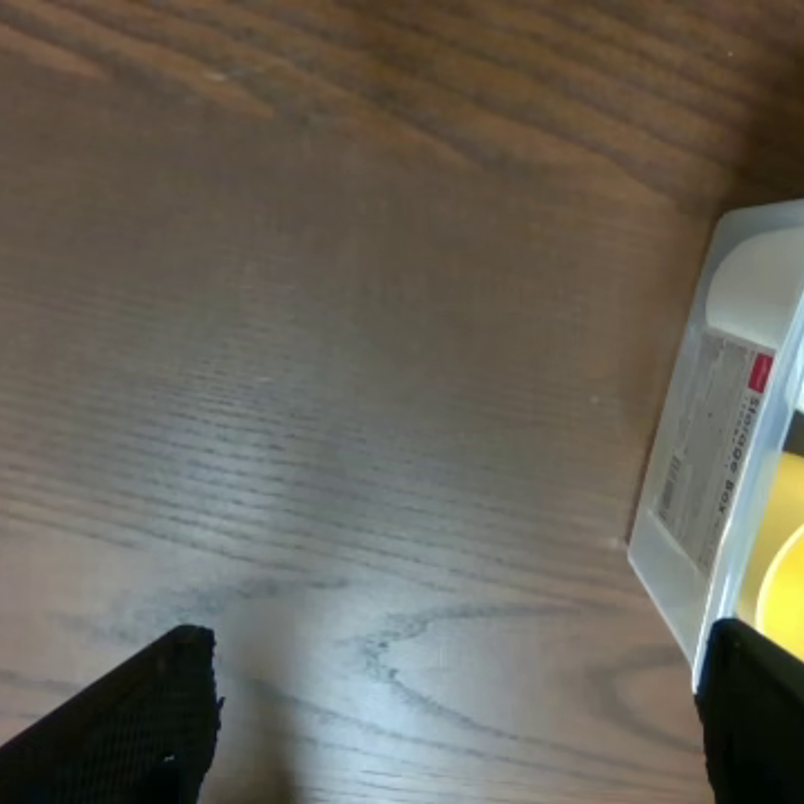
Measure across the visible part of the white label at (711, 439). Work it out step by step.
True size ≈ 7.8 cm
Endpoints: (681, 546), (739, 342)
Size in the image = √((739 − 681)² + (546 − 342)²) = 212 px
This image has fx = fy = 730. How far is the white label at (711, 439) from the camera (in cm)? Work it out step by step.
Distance = focal length × true size ÷ size in the image = 730 × 7.8 ÷ 212 = 26.9 cm
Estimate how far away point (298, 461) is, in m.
0.301
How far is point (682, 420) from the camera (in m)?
0.292
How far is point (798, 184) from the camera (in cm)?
29.7
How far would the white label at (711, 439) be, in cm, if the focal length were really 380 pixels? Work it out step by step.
Distance = focal length × true size ÷ size in the image = 380 × 7.8 ÷ 212 = 14.0 cm
